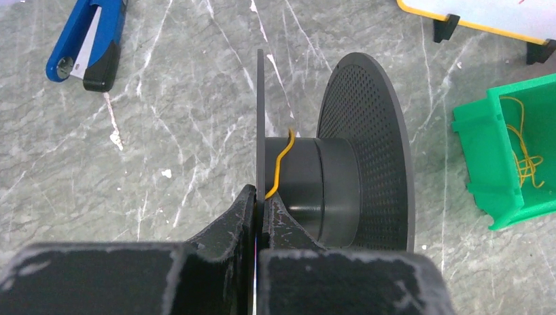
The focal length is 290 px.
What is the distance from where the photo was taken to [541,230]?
427 mm

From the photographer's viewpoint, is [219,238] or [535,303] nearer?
[219,238]

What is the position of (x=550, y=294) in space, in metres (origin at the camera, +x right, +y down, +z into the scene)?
(0.393, 0.198, 0.424)

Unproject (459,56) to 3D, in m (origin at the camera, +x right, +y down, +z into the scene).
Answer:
(0.265, -0.148, 0.428)

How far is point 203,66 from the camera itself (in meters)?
0.391

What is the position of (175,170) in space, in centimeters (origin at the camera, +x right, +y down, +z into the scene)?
(-13.4, 1.7, 38.1)

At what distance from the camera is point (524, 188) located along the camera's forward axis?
16.50 inches

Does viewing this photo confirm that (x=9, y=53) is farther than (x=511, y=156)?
Yes

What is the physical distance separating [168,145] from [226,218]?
311 mm

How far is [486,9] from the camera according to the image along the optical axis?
1.273 feet

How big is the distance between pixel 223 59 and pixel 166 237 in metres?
0.246

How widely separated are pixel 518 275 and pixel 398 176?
1.431 ft

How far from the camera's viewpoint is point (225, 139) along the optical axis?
0.389m

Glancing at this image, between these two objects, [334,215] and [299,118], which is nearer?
[334,215]

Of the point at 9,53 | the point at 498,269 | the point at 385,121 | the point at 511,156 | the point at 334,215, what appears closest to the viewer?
the point at 385,121

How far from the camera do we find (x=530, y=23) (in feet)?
1.305

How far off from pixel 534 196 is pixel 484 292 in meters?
0.151

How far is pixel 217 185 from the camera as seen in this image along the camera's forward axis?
1.263 feet

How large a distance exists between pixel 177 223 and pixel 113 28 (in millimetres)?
256

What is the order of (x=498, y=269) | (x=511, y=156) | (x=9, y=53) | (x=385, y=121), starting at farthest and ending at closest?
1. (x=498, y=269)
2. (x=9, y=53)
3. (x=511, y=156)
4. (x=385, y=121)

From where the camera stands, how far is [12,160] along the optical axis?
0.362m

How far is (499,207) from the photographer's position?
0.368m

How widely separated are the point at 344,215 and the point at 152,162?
28.7 cm
